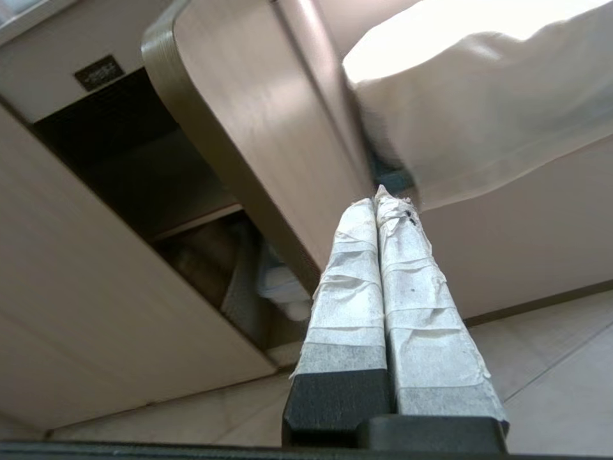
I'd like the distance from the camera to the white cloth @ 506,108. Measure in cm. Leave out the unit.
64.9

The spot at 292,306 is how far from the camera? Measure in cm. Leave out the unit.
100.6

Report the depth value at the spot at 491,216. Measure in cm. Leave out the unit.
72.8

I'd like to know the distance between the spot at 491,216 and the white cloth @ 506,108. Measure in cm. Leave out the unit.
19.3

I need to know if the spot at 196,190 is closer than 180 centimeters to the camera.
Yes

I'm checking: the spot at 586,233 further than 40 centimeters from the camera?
Yes

